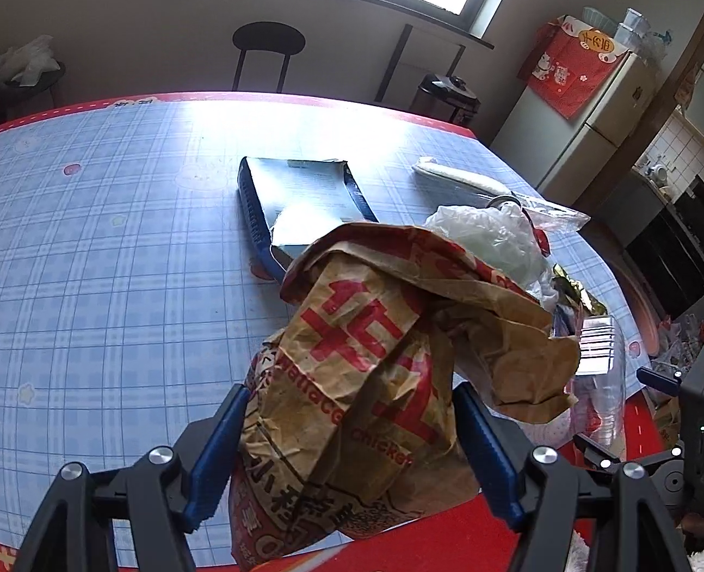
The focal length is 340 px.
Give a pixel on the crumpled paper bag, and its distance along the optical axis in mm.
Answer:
[364, 386], 84 mm

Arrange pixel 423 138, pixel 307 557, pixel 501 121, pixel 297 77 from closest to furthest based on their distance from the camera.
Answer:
pixel 307 557, pixel 423 138, pixel 297 77, pixel 501 121

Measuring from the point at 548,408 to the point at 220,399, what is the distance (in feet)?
0.674

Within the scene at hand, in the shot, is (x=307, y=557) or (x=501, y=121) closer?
(x=307, y=557)

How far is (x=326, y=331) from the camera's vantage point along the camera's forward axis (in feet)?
0.305

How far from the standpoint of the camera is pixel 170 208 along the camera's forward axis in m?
0.304

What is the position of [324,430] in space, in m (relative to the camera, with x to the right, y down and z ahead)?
(-0.007, 0.036, 0.078)

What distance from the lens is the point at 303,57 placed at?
3.742 feet

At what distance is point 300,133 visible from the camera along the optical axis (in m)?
0.459

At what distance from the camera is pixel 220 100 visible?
47.0cm

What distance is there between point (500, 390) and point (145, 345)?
0.782 ft

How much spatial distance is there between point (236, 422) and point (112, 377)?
17.9cm

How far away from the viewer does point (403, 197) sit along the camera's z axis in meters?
0.427

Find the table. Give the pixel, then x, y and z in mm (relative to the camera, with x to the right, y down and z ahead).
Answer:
(81,282), at (-239, -7, 225)

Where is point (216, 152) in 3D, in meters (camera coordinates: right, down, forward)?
(-0.172, -0.172, 0.380)

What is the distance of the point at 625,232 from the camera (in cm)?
252.6

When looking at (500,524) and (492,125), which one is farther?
(492,125)

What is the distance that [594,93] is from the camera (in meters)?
1.107

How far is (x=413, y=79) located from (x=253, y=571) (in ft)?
5.845
